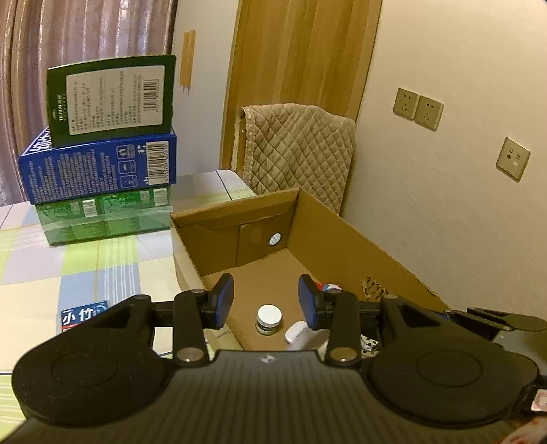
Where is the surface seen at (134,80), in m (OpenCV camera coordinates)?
(-0.196, -0.200, 0.293)

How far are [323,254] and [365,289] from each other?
0.09 meters

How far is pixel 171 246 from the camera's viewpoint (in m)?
0.44

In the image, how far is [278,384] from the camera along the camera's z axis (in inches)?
2.01

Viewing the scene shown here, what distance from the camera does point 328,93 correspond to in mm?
732

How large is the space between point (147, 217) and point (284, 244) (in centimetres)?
25.4

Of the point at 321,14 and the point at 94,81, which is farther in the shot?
the point at 321,14

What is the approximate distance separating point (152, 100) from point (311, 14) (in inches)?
20.71

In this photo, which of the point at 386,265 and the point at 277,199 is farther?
the point at 277,199

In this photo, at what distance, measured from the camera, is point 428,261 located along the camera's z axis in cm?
73.8

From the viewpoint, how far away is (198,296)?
0.10m

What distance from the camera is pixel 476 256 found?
58.7 cm

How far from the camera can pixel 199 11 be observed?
2.181ft

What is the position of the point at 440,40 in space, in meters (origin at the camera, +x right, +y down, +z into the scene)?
(0.494, -0.529, 0.507)

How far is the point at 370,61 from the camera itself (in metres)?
0.73

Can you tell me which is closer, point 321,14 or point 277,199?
point 277,199

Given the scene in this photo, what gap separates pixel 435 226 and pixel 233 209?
65.5cm

